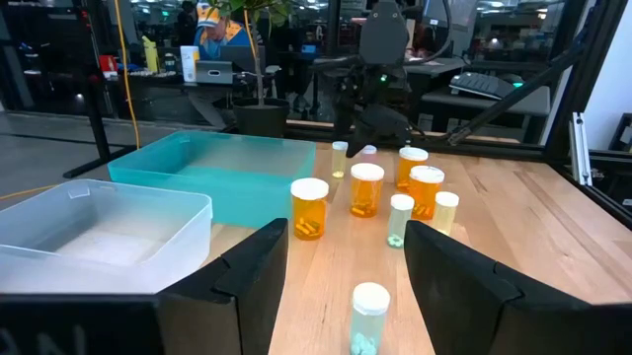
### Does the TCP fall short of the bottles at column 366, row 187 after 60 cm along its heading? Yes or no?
No.

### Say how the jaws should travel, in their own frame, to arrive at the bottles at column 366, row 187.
Right 51 mm, then down 97 mm, then forward 295 mm.

